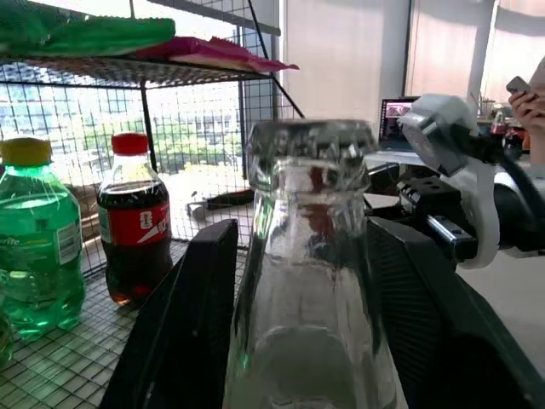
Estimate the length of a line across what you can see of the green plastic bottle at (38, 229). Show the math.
Actual size ≈ 15.4 cm
Endpoints: (33, 138), (45, 332)
Size in pixels = √((45 - 33)² + (332 - 138)²) = 194 px
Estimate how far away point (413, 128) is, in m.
0.20
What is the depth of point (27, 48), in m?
0.13
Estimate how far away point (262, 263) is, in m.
0.09
